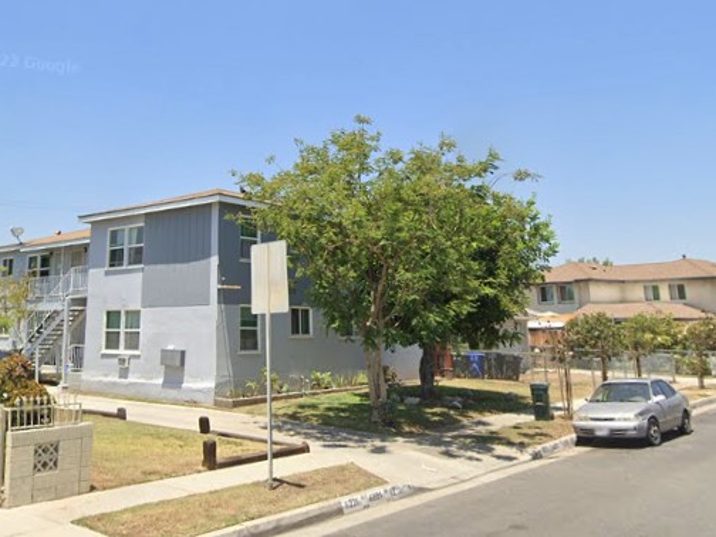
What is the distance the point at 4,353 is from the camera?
22129 mm

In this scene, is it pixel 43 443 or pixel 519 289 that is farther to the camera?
pixel 519 289

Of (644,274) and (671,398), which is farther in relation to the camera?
(644,274)

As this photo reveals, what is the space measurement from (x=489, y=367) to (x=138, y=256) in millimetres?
18105

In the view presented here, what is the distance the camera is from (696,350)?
2934 centimetres

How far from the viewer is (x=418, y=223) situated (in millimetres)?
13687

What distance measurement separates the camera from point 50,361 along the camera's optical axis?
89.6 ft

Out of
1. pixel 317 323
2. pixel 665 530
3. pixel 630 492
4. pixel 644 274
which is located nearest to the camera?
pixel 665 530

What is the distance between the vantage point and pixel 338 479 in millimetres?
9668

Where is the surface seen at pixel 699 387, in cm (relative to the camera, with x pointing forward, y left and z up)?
(2779, -1555, -540)

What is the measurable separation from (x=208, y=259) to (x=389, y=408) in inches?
342

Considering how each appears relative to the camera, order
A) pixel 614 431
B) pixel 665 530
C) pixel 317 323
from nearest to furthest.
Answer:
1. pixel 665 530
2. pixel 614 431
3. pixel 317 323

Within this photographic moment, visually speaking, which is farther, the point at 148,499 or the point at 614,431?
the point at 614,431

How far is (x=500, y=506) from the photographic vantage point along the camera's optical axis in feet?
28.3

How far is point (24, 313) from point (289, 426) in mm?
17419

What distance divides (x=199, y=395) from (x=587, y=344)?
21554 millimetres

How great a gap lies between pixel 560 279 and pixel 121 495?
48.9m

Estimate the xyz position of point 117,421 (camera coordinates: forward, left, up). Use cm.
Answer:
(1530, 619, -392)

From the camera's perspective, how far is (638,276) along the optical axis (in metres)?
52.0

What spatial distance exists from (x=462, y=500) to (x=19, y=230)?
1094 inches

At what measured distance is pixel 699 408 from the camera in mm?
22306

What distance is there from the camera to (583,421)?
14381 mm

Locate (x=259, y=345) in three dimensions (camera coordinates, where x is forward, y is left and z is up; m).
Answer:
(21.00, 3.47, -2.71)
